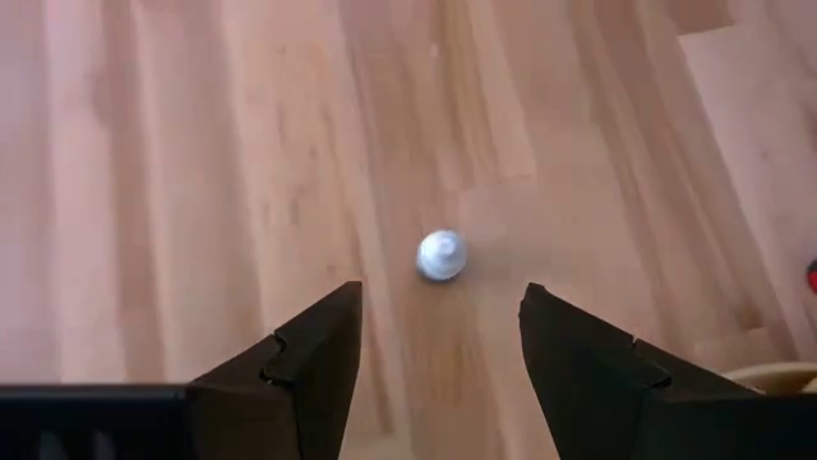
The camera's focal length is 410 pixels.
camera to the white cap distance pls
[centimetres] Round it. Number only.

14

